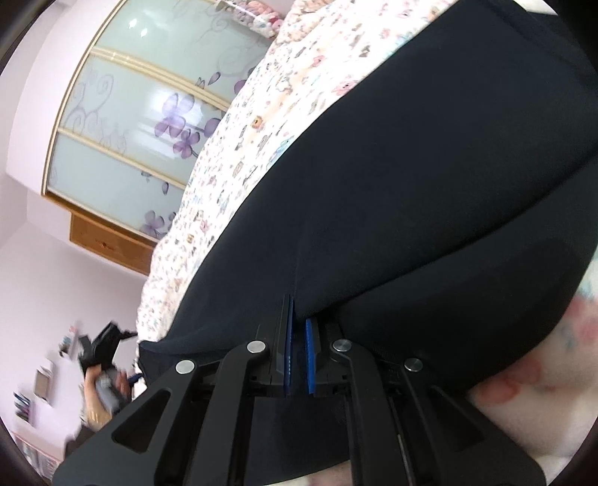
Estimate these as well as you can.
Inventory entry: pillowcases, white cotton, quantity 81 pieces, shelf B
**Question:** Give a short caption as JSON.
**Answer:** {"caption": "Gripper at a black garment on a bed"}

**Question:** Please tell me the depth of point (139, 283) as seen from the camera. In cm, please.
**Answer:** Roughly 281.4 centimetres from the viewpoint.

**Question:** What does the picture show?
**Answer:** A gripper reaches toward a black garment lying on patterned bedding, with a flower-decorated wardrobe behind it.

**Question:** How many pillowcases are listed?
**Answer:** The entry lists 81 pieces.

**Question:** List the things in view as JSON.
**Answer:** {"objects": ["black garment", "patterned bedding", "gripper", "wardrobe with flower designs", "wall", "hand holding a black device"]}

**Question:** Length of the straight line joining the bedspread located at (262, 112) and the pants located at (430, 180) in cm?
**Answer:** The distance is about 32.6 centimetres.

